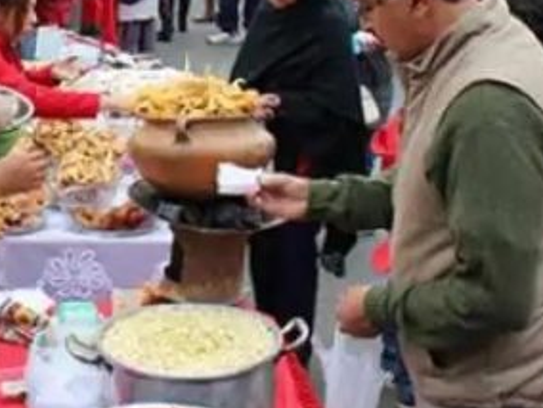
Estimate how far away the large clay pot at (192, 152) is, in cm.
368.9
